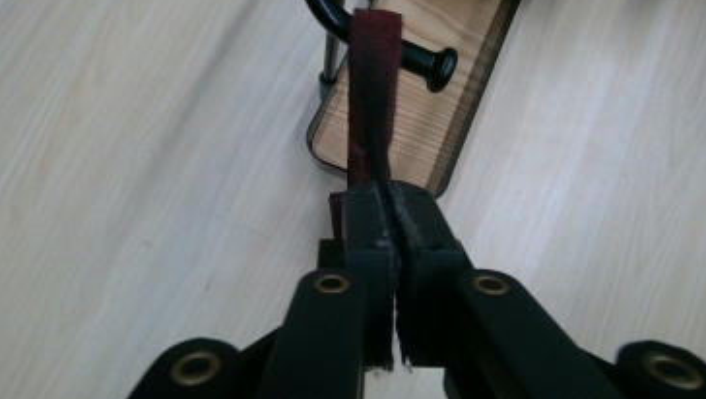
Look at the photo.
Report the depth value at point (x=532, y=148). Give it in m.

0.315

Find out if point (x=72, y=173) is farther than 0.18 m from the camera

yes

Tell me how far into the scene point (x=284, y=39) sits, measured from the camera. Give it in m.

0.317

